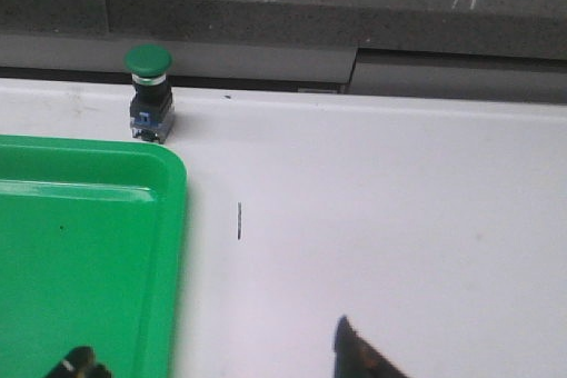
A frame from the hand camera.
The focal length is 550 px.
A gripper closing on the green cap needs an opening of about 4 centimetres.
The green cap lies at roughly 44 centimetres from the camera.
